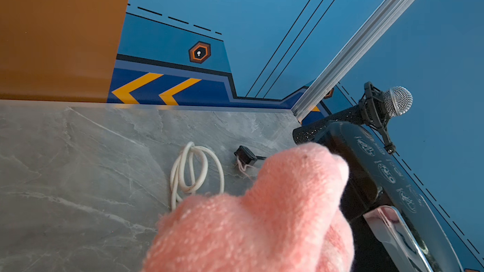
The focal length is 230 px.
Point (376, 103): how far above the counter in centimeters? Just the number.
23.7
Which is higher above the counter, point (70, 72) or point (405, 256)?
point (405, 256)
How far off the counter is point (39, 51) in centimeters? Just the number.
6.2
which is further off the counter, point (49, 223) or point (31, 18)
point (31, 18)
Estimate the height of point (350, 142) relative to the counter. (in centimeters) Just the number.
23.3
